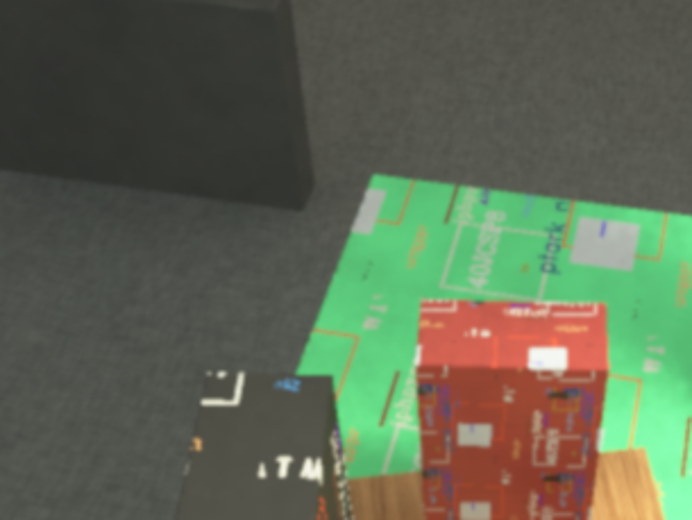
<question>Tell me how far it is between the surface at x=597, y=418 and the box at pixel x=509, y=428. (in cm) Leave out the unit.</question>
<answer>4.4</answer>
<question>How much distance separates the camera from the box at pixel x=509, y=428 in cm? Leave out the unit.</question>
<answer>61.7</answer>
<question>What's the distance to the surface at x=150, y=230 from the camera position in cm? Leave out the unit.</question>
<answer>214.9</answer>
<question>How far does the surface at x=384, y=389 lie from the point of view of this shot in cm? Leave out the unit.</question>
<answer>80.7</answer>
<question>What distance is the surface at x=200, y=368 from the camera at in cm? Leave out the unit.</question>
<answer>192.1</answer>
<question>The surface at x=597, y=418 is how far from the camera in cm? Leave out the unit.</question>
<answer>60.4</answer>
